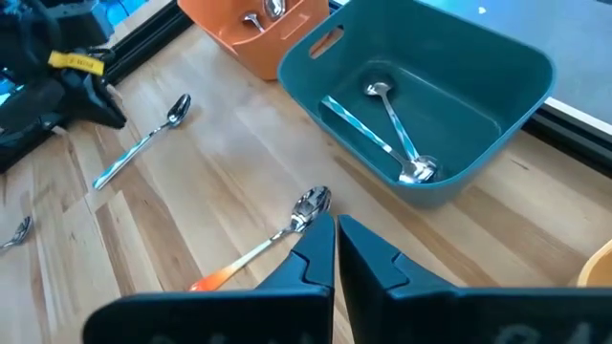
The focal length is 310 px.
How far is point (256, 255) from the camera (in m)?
0.304
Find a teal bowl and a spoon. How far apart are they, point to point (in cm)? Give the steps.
Teal bowl: at (472, 77), depth ≈ 28.1 cm
Spoon: at (177, 113), depth ≈ 42.4 cm
Offset in the image plane ≈ 33.1 cm
Depth offset = 42.4 - 28.1 = 14.3 cm
Total distance = √(offset in the image plane² + depth offset²) = √(33.1² + 14.3²) = 36.1 cm
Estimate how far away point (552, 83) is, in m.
0.208
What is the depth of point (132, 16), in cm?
60.7
